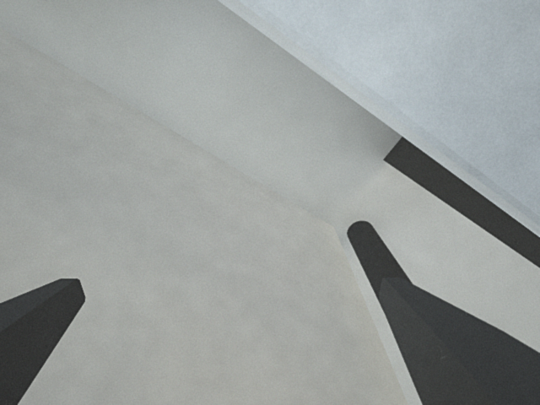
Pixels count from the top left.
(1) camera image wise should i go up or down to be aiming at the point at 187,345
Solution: Camera frame says down.
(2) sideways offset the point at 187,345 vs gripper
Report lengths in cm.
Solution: Maybe 7.1 centimeters left.
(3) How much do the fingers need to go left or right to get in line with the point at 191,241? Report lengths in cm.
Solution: 10.5 centimeters left.
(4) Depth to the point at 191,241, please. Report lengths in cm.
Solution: It's roughly 42.1 centimeters from the lens.
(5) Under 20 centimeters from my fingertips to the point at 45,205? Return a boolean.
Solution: false
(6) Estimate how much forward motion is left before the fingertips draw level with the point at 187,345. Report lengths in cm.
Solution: Approx. 12.4 centimeters.
